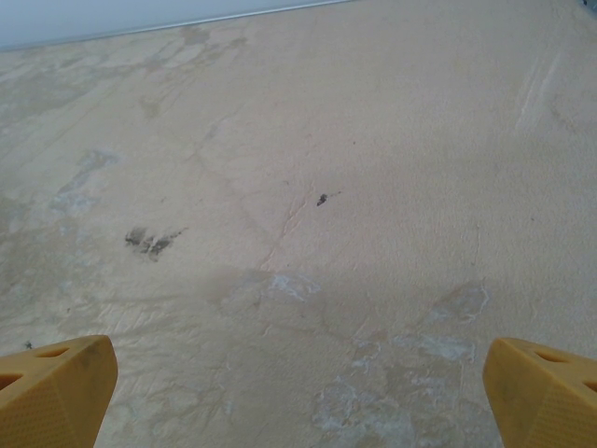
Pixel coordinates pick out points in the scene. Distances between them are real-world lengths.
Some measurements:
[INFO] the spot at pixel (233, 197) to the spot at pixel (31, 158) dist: 6.6 inches
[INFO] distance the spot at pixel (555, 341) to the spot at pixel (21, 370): 6.9 inches
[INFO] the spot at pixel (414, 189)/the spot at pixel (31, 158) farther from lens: The spot at pixel (31, 158)
